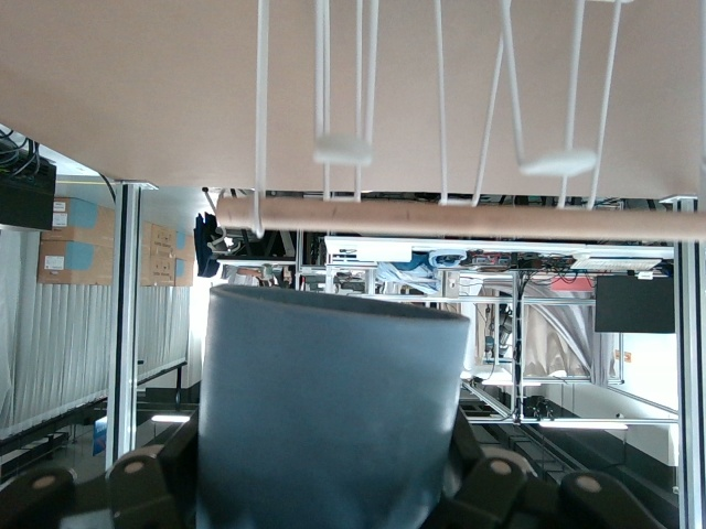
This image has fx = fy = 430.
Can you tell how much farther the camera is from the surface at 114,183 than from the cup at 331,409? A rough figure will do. 736 mm
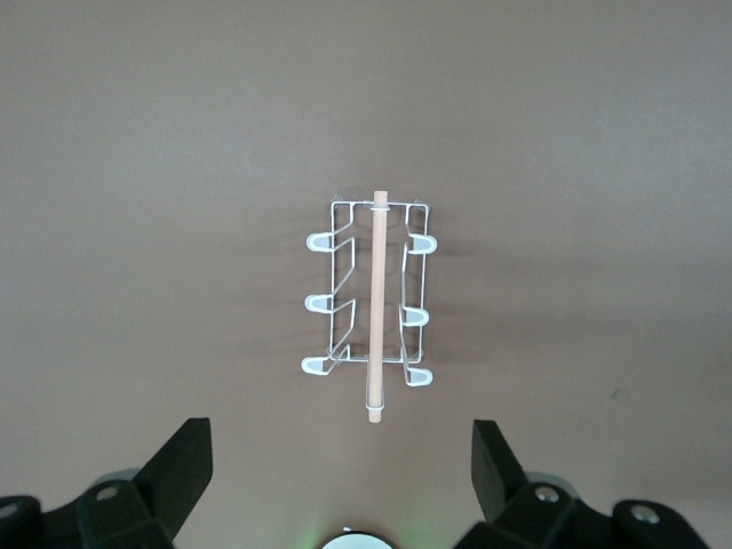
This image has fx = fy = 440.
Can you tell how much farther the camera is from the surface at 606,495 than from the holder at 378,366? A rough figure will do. 215 mm
